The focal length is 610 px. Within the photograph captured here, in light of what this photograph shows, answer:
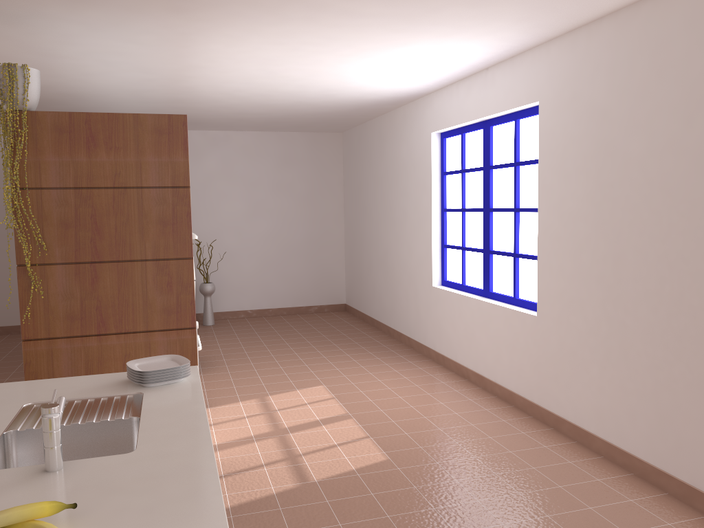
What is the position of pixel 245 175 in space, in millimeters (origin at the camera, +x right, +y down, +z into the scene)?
(-1427, -1179, 8136)

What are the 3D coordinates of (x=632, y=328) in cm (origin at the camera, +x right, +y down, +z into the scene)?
(151, 35, 329)

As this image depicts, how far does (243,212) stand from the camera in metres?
8.17

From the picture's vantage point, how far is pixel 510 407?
4.43 metres

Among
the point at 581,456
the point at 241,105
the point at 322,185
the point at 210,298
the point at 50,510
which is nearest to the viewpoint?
the point at 50,510

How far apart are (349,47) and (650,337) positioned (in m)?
2.50

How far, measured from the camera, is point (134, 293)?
338 centimetres

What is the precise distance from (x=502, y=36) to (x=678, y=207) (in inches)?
59.9

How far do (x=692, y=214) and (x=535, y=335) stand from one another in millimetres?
1528

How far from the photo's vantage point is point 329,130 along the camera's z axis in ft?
26.8

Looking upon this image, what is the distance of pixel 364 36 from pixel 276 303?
17.1 feet

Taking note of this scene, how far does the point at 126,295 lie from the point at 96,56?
175cm

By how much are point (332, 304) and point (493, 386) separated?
416 cm

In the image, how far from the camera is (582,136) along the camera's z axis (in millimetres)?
3607

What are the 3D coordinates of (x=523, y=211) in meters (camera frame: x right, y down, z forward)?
(1.24, -0.38, 4.41)

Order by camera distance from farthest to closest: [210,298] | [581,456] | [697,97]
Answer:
[210,298]
[581,456]
[697,97]

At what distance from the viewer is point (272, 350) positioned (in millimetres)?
6321

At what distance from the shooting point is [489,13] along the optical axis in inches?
129

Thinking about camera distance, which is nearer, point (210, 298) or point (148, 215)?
point (148, 215)

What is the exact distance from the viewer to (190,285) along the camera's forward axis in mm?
3461

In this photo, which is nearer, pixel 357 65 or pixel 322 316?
pixel 357 65

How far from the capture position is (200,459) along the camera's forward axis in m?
1.65

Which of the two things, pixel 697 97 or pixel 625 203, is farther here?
pixel 625 203
